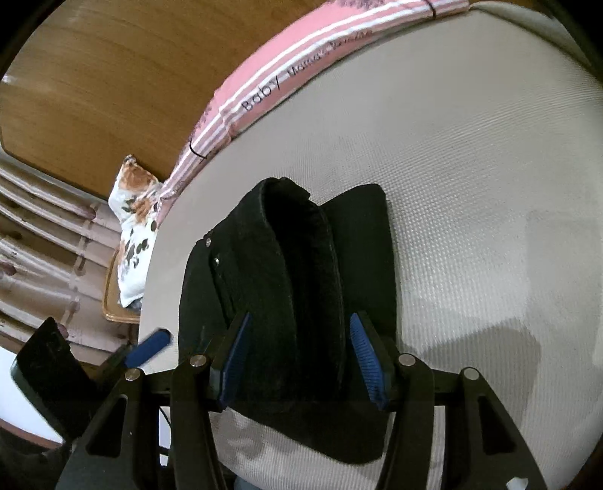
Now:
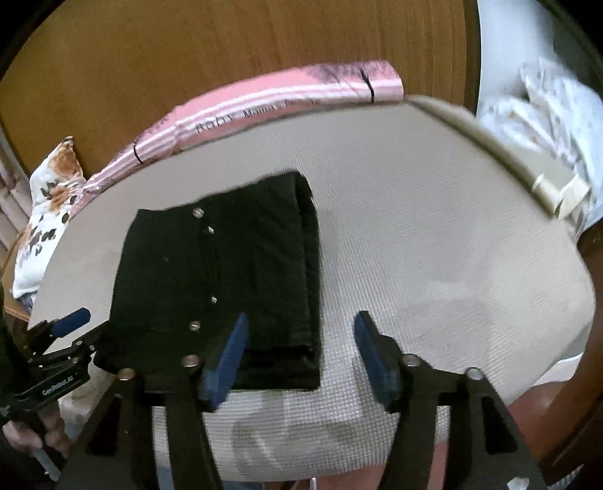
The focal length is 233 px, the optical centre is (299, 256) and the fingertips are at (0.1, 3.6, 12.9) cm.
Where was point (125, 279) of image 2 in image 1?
[184, 308]
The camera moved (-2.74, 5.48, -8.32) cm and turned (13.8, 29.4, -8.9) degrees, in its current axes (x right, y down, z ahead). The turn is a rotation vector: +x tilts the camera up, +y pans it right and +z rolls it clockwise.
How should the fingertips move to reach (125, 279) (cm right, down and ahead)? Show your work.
Match in image 1: (184, 308)
Lens distortion: too large to triangulate
Depth by eye: about 21.1 cm
Right of the camera: about -19.9 cm
Down from the camera: about 2.7 cm
Offset = (right, down, depth) - fingertips = (-19.9, 2.7, 21.1) - (0.1, 3.6, 12.9) = (-20.0, -0.9, 8.2) cm
Would the fingertips close on that exact spot? no
